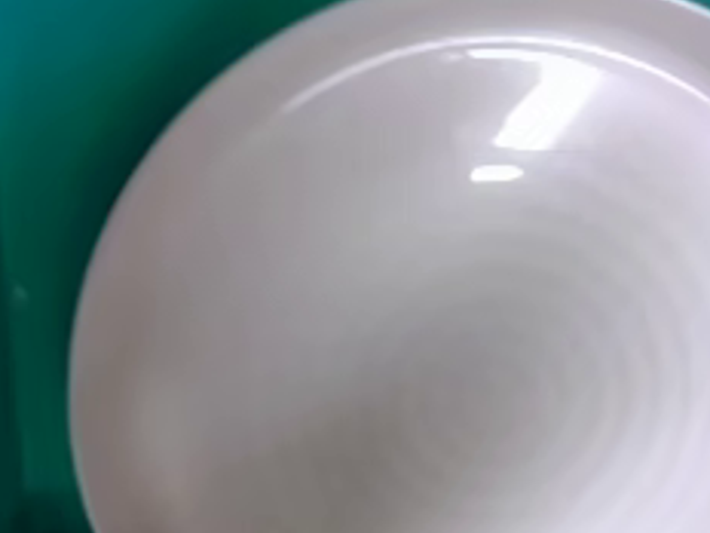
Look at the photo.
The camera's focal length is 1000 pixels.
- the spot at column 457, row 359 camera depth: 22.7 cm
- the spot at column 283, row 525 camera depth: 23.6 cm
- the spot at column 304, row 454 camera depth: 23.3 cm
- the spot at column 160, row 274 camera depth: 22.0 cm
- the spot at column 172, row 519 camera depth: 23.3 cm
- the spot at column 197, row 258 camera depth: 22.2 cm
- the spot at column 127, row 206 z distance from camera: 20.7 cm
